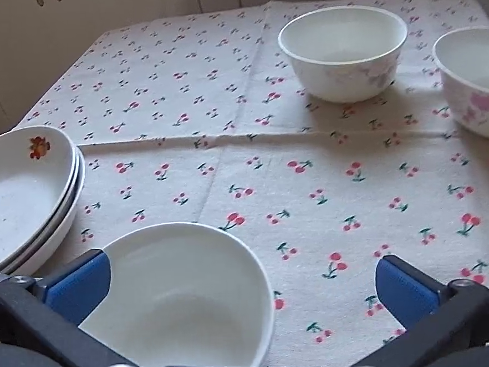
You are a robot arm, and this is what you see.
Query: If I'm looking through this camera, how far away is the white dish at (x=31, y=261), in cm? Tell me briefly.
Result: Its depth is about 24.4 cm.
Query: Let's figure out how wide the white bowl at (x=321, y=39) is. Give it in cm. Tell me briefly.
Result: I'd put it at 9.0 cm.
